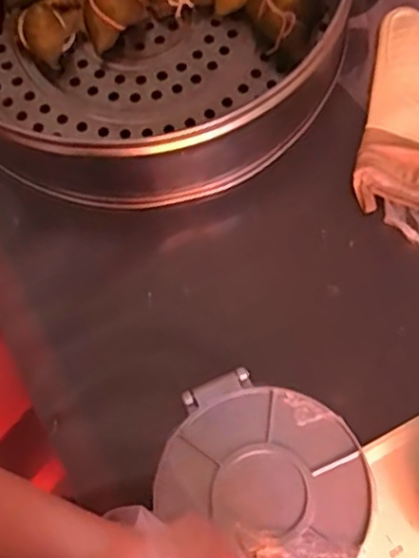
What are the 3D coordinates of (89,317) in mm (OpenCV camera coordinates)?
(-116, 39, 670)

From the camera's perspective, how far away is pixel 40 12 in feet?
2.371

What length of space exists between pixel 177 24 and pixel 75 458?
0.483 meters

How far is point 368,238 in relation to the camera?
687mm

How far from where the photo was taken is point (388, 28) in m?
0.749

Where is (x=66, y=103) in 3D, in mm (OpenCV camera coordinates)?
(-151, -185, 755)

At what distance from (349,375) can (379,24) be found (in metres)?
0.391

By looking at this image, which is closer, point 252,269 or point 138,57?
point 252,269

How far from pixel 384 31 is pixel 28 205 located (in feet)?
1.415

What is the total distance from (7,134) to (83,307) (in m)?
0.172

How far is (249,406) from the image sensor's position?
0.619 m

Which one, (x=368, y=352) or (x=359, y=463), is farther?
(x=368, y=352)

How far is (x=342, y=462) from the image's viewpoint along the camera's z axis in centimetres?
59.8

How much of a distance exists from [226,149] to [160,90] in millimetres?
125

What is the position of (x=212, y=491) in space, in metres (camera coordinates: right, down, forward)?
(0.003, 0.191, 0.598)

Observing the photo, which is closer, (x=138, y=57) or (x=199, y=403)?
(x=199, y=403)

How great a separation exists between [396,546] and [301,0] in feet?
1.798

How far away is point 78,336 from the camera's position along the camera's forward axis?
66.2 cm

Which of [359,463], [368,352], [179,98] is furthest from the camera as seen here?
[179,98]

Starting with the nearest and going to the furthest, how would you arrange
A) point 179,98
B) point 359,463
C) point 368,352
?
point 359,463 → point 368,352 → point 179,98

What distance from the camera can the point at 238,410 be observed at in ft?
2.027

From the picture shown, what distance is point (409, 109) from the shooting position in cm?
70.6

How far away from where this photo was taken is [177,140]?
2.014 feet
